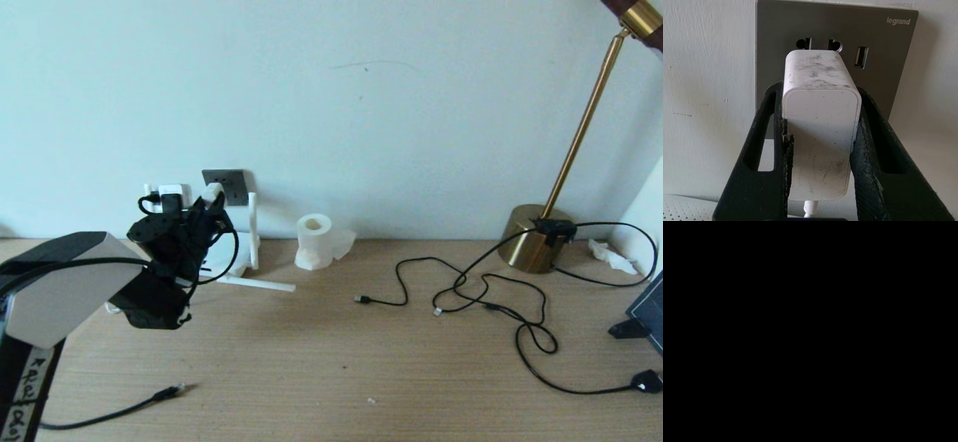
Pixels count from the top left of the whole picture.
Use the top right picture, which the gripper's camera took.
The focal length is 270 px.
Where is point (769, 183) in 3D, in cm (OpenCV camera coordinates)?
(-1.2, 2.1, 7.7)

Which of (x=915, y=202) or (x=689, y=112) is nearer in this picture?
(x=915, y=202)

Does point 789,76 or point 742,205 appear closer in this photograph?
point 742,205

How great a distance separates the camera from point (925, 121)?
0.193 metres

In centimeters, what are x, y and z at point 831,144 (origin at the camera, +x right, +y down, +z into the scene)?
(0.8, 1.3, 10.8)

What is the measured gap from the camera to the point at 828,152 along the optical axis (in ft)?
0.362

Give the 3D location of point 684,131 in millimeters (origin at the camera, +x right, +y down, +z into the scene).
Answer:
(-90, 15, 187)

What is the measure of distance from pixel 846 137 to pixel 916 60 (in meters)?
0.093

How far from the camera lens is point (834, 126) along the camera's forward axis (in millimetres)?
105

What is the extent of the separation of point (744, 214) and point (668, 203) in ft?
0.562

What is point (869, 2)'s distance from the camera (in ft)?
0.506

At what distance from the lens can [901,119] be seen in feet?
0.626

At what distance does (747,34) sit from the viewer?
159mm

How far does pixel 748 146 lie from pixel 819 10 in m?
0.093

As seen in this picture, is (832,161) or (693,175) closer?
(832,161)

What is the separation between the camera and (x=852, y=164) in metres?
0.110

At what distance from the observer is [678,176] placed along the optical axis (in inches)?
8.04

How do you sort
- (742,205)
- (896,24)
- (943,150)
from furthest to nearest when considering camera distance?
1. (943,150)
2. (896,24)
3. (742,205)

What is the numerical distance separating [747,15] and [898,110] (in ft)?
0.383

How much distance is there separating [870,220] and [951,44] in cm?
13.3

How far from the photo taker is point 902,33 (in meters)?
0.157

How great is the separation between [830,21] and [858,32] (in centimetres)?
1.8

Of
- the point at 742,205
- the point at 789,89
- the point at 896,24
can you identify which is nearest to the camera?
the point at 742,205
